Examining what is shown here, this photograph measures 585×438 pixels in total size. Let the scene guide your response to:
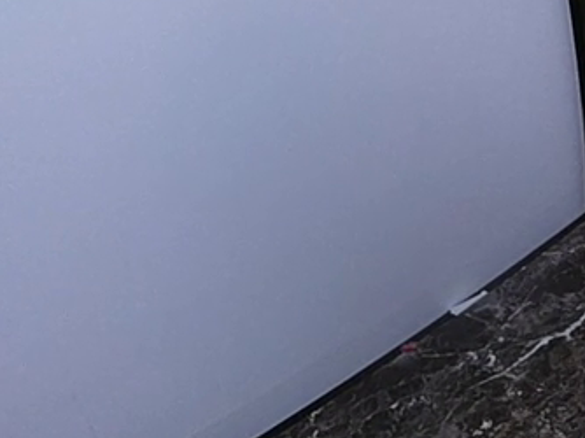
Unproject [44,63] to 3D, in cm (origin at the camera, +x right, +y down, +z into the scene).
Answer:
(-21.9, -13.4, 48.7)

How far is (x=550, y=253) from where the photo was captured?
0.827 metres

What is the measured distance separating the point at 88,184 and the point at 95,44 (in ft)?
0.412

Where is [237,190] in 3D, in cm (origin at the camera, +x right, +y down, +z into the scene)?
(-5.6, -2.9, 60.8)

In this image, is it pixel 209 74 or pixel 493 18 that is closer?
pixel 209 74

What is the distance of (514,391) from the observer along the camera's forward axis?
602mm

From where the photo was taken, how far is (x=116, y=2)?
1.661 feet

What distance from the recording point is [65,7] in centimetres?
48.5

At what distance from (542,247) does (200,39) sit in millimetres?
602

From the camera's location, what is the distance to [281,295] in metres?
0.657

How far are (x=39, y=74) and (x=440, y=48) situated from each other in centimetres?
46.6

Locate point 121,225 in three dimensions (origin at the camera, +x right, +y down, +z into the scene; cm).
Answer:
(-16.1, 0.5, 55.3)

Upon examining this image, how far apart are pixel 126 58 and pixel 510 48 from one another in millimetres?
519

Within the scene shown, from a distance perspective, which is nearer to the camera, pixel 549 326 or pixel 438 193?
pixel 549 326

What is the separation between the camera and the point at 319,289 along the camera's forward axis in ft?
2.244

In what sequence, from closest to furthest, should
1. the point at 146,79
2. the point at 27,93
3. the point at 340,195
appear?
the point at 27,93 → the point at 146,79 → the point at 340,195

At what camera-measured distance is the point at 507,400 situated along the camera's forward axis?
0.593 metres

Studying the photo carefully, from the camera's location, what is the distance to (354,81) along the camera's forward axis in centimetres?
65.1

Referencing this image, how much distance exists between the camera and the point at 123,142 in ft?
1.766

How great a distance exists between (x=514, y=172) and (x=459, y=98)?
15.8 centimetres

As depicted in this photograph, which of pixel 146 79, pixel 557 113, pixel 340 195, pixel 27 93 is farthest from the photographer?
pixel 557 113

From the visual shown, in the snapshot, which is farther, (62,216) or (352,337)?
(352,337)

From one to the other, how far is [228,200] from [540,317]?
0.410 m
